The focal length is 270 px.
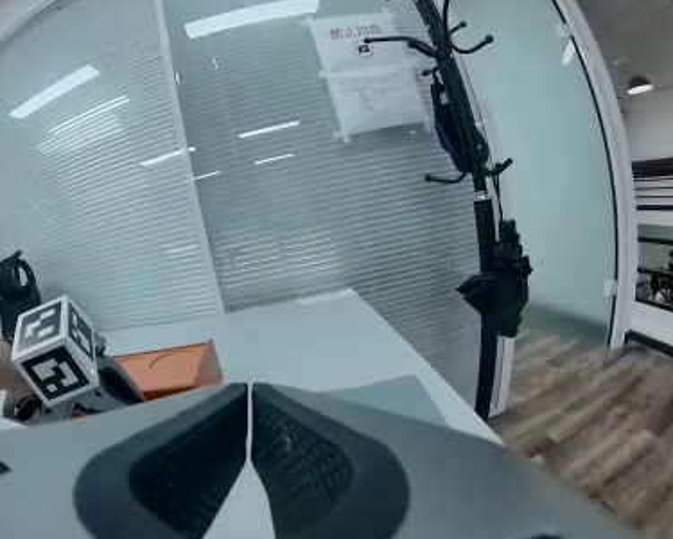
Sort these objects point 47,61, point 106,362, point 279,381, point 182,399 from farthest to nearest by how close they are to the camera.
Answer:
point 47,61
point 279,381
point 106,362
point 182,399

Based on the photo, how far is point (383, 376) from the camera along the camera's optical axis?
1.435 ft

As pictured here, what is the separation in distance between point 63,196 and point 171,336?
74.5 centimetres

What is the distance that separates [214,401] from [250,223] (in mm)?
836

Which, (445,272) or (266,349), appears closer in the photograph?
(266,349)

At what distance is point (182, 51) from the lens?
69.7cm

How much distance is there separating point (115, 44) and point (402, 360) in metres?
1.413

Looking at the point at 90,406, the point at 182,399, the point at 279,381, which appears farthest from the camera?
the point at 279,381

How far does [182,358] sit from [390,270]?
2.438ft

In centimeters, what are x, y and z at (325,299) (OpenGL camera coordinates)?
(-3.3, -9.5, -88.1)

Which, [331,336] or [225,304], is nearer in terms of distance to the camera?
[331,336]

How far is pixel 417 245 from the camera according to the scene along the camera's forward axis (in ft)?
3.248

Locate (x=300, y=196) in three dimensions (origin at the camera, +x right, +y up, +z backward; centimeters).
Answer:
(-11.2, 24.1, -88.1)

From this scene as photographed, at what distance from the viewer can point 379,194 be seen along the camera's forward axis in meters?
0.932

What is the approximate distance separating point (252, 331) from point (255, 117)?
694mm

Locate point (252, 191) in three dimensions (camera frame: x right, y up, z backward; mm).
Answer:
(-271, 261, -845)

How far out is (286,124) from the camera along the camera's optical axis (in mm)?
829

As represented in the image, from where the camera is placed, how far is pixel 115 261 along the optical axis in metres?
0.775

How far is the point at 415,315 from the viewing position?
103.6 cm

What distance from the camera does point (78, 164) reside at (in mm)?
673

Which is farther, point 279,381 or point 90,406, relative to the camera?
point 279,381

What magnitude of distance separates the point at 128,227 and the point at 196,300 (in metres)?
0.377

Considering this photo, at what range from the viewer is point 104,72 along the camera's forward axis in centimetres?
63.1
